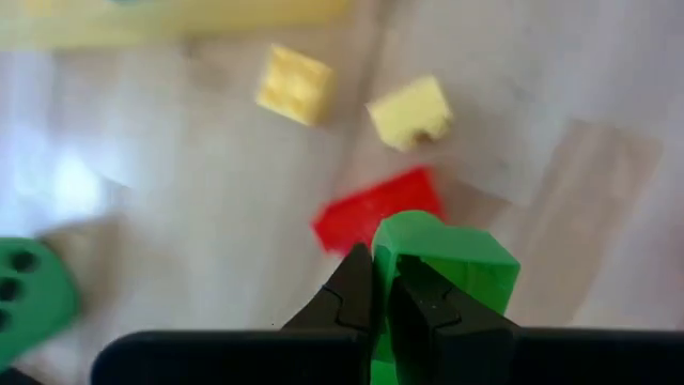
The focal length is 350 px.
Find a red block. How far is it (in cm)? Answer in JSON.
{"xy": [345, 225], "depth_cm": 17.1}
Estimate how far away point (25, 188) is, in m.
0.265
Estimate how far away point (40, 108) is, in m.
0.248
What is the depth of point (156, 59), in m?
0.218
